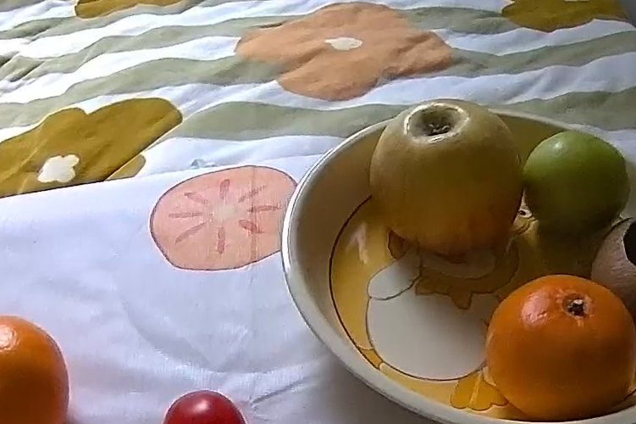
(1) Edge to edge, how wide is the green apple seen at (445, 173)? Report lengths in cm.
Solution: 7.0
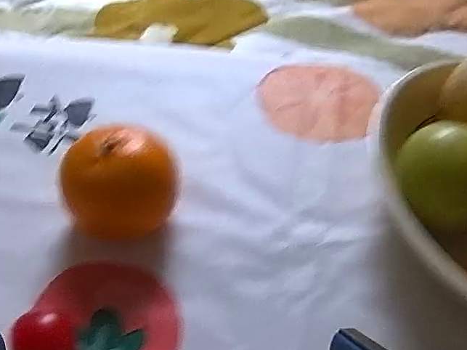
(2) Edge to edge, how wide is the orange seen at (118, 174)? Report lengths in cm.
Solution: 5.8
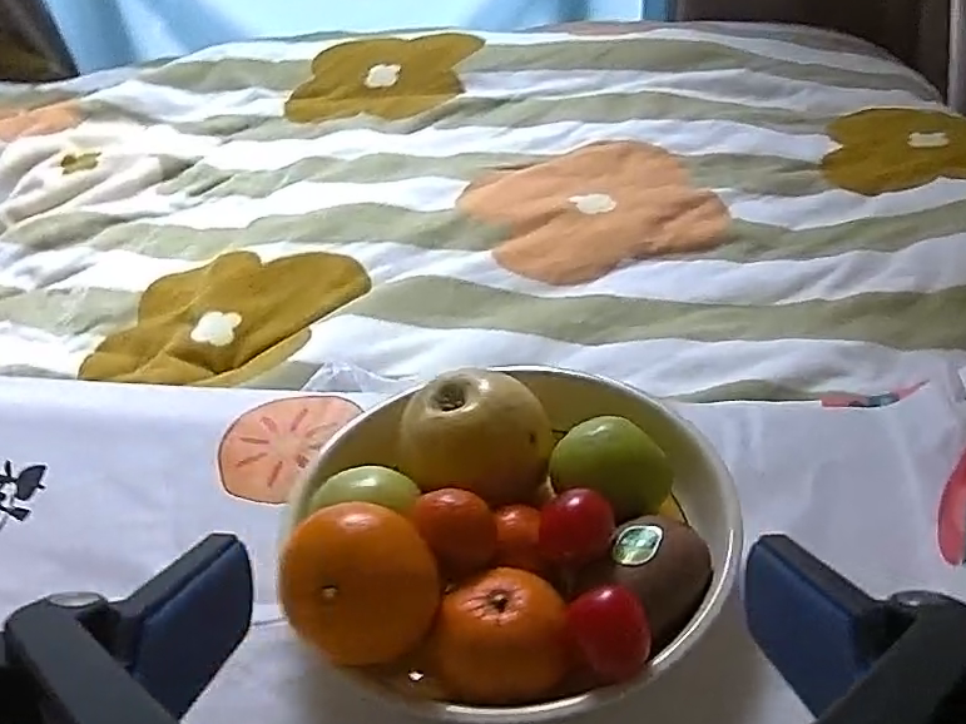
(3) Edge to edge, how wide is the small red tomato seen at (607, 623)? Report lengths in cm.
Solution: 2.9
